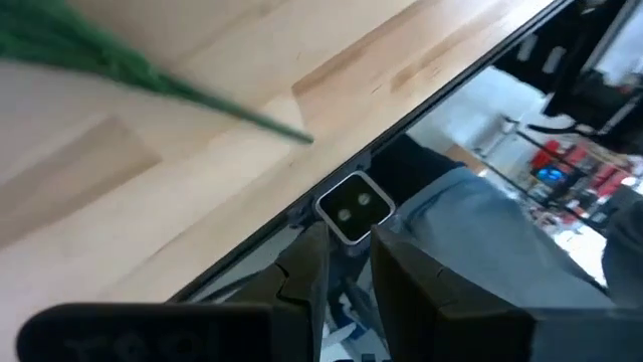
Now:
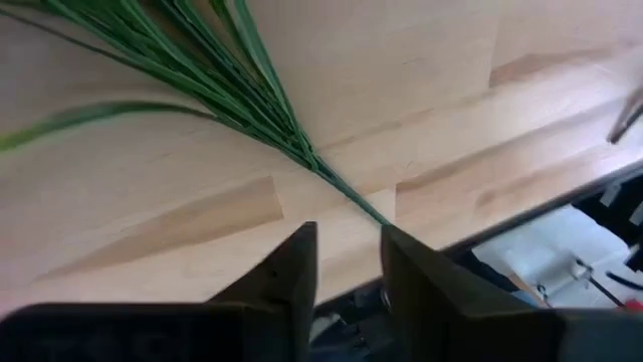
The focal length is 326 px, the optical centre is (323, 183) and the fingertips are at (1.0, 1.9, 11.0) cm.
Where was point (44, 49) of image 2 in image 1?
out of view
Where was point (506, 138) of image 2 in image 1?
[408, 3]
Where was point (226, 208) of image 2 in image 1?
[74, 169]
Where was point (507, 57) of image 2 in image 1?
out of view
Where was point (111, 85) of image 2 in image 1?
out of view
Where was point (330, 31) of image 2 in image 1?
out of view
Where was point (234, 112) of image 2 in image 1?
out of view
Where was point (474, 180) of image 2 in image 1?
[384, 61]
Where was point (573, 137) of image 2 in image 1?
out of view
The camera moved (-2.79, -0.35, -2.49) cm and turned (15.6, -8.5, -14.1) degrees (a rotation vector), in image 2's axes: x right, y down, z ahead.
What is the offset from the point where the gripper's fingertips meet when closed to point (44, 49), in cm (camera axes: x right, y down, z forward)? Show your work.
In image 1: out of view, so can't triangulate
Depth: about 9.6 cm
Right of the camera = (x - centre x) * depth / focal length = (44 - 323) * 9.6 / 326 = -8.2 cm
Down from the camera = (y - centre y) * depth / focal length = (49 - 183) * 9.6 / 326 = -3.9 cm
Offset = (right, down, depth) - fingertips = (-8.2, -3.9, 9.6) - (1.0, 1.9, 11.0) = (-9.2, -5.8, -1.4) cm
Between the fingers? no
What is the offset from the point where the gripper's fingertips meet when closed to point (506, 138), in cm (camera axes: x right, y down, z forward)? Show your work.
In image 1: (408, 3)
Lens distortion: small
Corrected for the turn = (408, 3) rotated by (-15.6, 8.5, 14.1) degrees = (481, 128)
Parallax in x = 481 - 506 = -25 px
Pixels from centre = 481 - 323 = 158 px
Depth = (focal length * move right - pixels from centre * move ahead) / parallax = (326 * (-2.79) - 158 * (-2.49)) / (-25) = (-909.54 - (-393.42)) / (-25) = -516.12 / (-25) = 20.6 cm
Right of the camera = (x - centre x) * depth / focal length = (506 - 323) * 20.6 / 326 = 11.6 cm
Down from the camera = (y - centre y) * depth / focal length = (138 - 183) * 20.6 / 326 = -2.8 cm
Offset = (right, down, depth) - fingertips = (11.6, -2.8, 20.6) - (1.0, 1.9, 11.0) = (10.6, -4.7, 9.6) cm
Between the fingers? no
